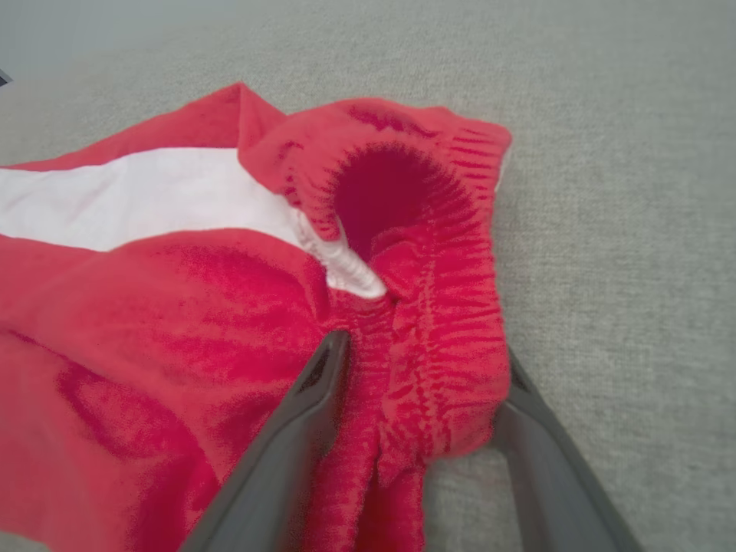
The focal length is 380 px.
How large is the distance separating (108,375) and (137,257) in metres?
0.038

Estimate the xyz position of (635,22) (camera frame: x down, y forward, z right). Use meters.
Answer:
(-0.096, 0.137, 0.101)

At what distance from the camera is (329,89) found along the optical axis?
17.7 centimetres

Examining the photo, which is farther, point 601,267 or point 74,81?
point 74,81

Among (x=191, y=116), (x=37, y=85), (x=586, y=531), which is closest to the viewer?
(x=586, y=531)

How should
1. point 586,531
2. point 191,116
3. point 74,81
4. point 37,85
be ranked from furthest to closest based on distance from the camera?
1. point 37,85
2. point 74,81
3. point 191,116
4. point 586,531

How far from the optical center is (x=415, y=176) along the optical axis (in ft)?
0.307

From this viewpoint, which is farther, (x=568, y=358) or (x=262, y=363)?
(x=262, y=363)

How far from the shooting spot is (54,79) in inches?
14.25

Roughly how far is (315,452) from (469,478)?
3.5 cm

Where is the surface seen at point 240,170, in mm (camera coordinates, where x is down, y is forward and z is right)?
(-34, 131, -41)

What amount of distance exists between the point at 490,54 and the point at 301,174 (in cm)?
10.7

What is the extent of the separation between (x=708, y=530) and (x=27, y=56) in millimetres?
1116

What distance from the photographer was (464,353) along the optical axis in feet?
0.271

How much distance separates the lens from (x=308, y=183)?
9.4 cm

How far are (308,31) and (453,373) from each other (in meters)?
0.217

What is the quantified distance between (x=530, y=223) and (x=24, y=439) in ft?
0.532

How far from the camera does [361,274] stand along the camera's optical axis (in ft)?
0.330

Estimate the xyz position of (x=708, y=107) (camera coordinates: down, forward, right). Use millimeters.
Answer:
(-51, 104, 101)

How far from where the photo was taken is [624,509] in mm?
64

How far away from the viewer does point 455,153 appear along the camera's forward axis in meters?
0.099

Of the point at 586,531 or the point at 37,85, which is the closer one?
the point at 586,531

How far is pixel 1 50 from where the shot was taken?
0.784 meters
